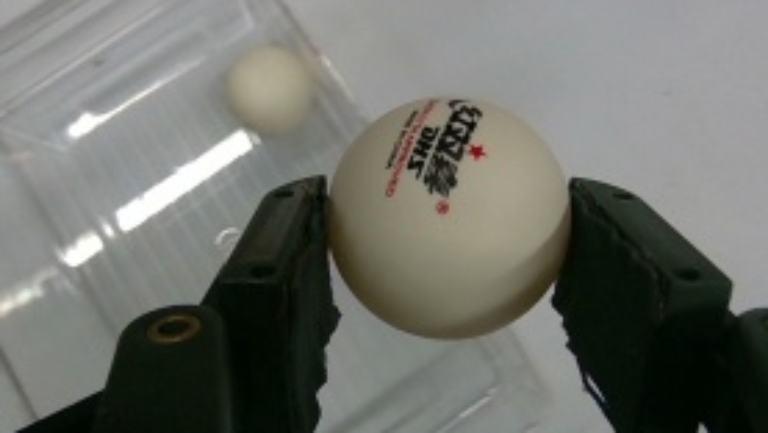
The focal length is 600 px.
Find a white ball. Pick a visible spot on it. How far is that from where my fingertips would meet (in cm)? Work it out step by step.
Where the fingertips would meet: at (445, 243), depth ≈ 11.2 cm
White ball: at (270, 81), depth ≈ 25.4 cm
Ahead = object depth - fingertip depth = 25.4 - 11.2 = 14.2 cm
Right of the fingertips ≈ -6.1 cm
Down from the fingertips ≈ -6.0 cm
Straight-line distance = √(ahead² + right² + down²) = √(14.2² + (-6.1)² + (-6.0)²) = 16.6 cm
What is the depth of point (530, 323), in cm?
27.9
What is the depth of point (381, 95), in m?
0.294
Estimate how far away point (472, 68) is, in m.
0.295
